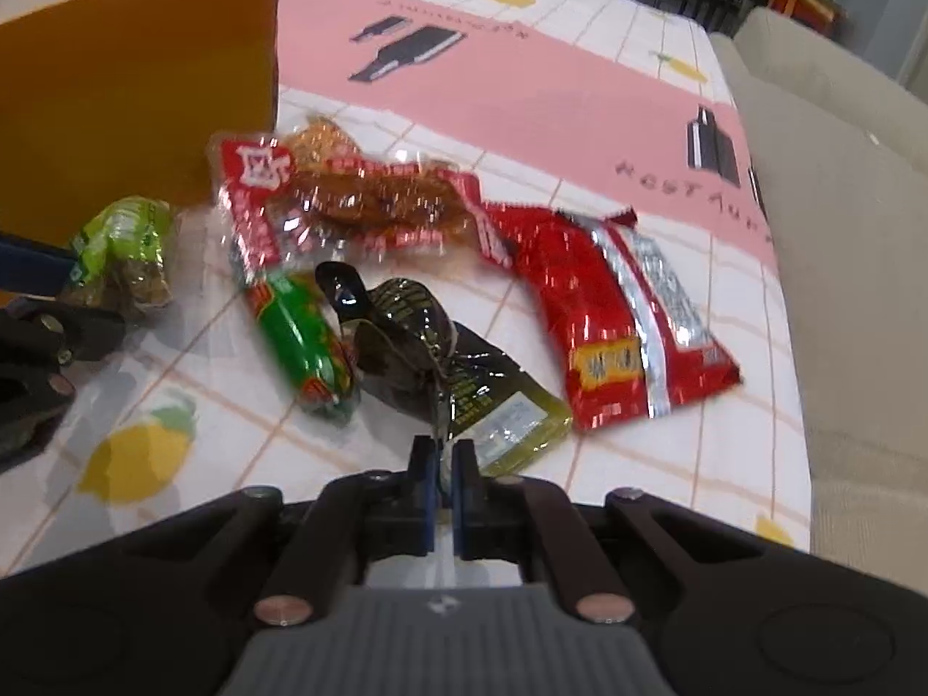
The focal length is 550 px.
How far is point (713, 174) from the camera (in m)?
0.352
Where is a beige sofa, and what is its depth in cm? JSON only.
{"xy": [893, 237], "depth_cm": 39.1}
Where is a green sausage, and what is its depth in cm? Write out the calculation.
Pixel: (302, 335)
Edge pixels: (271, 269), (337, 417)
Size in the image = √((337 - 271)² + (417 - 269)²) = 162 px
Real size ≈ 5.6 cm
Depth = focal length · real size / size in the image = 550 · 5.6 / 162 = 19.0 cm
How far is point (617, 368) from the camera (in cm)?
20.0
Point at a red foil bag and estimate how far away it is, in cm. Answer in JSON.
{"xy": [624, 311], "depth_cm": 20.8}
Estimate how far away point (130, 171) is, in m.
0.194
